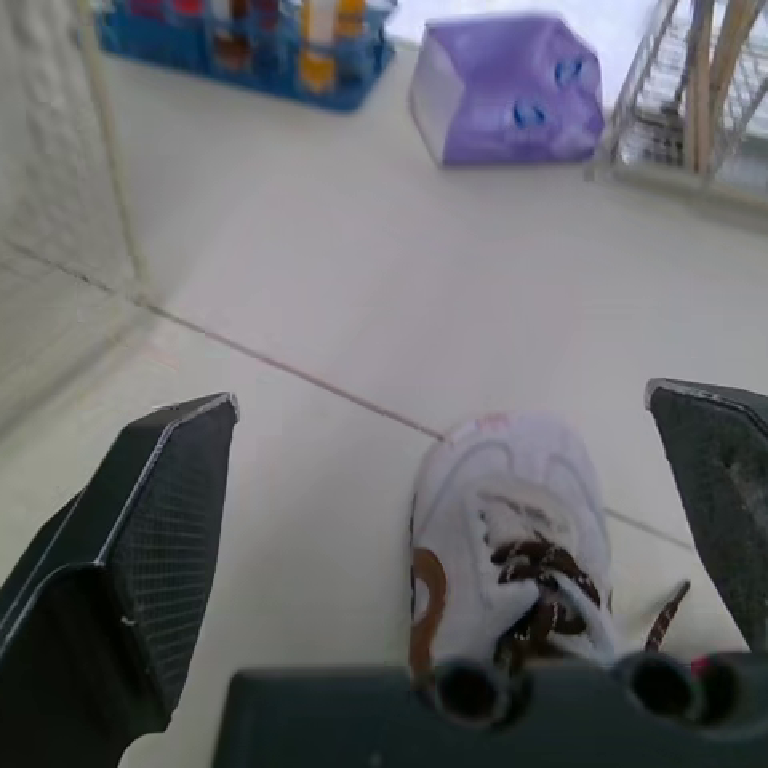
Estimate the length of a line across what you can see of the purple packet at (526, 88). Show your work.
Actual span ≈ 13.6 cm
Edges: (408, 92), (600, 86)
Span in pixels = √((600 - 408)² + (92 - 86)²) = 192 px
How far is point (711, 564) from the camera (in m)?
0.084
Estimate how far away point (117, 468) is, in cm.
7.1
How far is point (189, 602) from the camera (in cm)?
7.9
